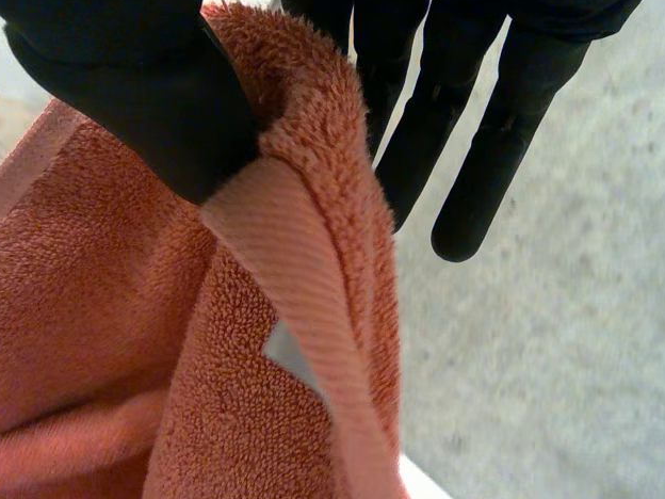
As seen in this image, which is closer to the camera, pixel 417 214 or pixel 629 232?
pixel 629 232

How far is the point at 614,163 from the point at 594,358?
27.2 cm

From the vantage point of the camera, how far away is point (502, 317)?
24.86 inches

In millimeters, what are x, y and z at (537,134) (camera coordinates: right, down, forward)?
(311, -174, 636)

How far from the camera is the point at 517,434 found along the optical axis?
23.84 inches

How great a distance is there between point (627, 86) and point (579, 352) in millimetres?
378

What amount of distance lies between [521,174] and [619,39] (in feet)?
0.74

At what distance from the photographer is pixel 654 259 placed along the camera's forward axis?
1.819 feet

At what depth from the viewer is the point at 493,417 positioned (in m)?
0.62

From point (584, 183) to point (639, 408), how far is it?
30.8 centimetres

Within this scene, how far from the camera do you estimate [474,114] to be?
682mm

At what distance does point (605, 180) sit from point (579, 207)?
0.05 m

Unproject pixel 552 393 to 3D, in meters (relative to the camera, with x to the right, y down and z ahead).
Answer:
(0.309, 0.203, 0.591)

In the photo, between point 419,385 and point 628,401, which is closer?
point 628,401

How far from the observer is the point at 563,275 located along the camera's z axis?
1.970 ft

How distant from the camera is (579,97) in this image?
61.5 centimetres

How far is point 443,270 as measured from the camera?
0.68m

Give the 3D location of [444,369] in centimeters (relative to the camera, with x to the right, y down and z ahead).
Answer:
(17.6, 18.8, 66.1)

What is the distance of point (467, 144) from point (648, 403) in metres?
0.44

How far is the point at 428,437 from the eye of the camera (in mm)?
661

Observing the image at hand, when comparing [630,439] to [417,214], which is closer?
[630,439]
